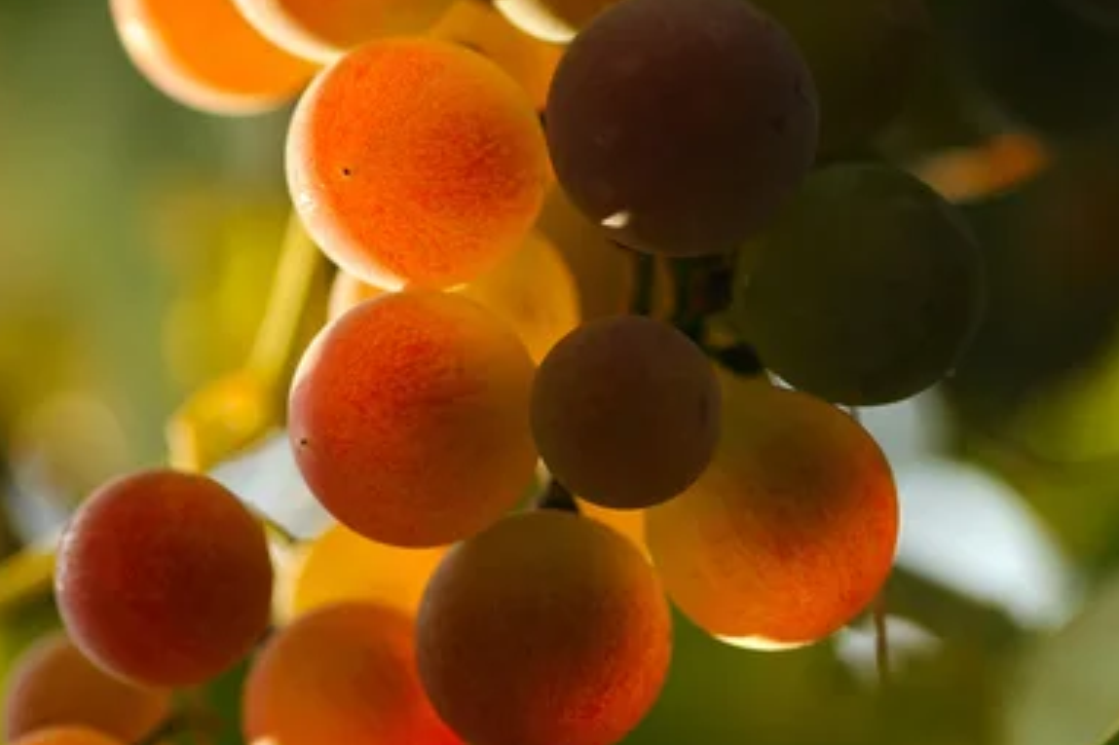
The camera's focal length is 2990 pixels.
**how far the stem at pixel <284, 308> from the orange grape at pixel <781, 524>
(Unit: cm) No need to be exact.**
5 cm

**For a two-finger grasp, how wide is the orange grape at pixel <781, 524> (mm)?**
15 mm

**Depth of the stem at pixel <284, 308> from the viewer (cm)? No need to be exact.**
21 cm

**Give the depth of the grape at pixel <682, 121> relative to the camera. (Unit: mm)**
165 mm

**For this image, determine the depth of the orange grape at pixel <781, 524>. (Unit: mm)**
173 mm

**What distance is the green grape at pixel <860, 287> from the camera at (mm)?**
174 mm

